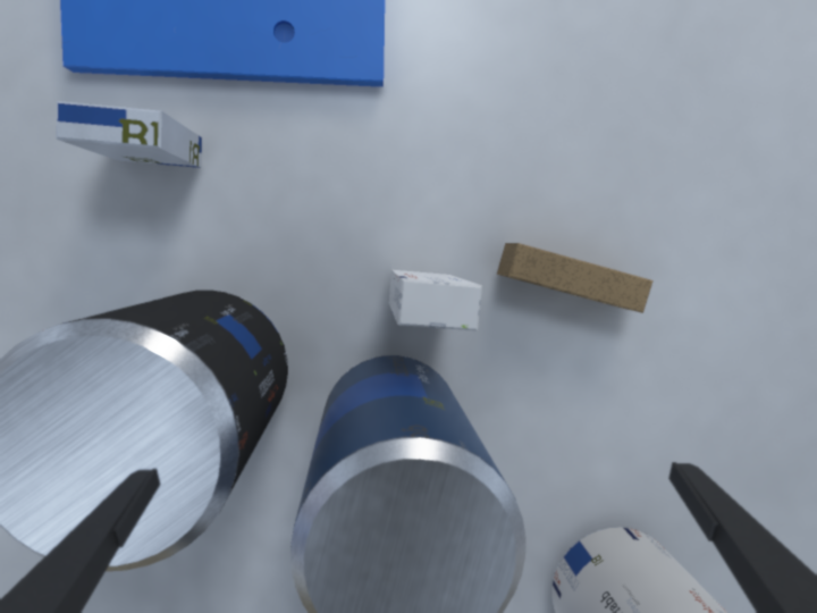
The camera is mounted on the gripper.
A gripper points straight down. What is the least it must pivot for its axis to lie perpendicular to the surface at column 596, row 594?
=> 90 deg.
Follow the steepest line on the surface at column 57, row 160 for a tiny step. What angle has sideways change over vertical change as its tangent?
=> 90 deg.
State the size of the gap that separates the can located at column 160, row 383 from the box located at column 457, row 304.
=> 2 in.
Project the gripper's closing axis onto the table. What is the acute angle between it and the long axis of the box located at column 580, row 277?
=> 16 deg.
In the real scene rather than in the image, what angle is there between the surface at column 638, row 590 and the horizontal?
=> 90 deg.
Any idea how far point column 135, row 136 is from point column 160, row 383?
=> 4 in.
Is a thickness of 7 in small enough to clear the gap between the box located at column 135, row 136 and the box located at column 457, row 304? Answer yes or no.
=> No.
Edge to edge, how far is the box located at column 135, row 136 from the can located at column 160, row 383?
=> 2 in.
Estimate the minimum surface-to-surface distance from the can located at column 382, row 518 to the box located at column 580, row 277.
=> 2 in.
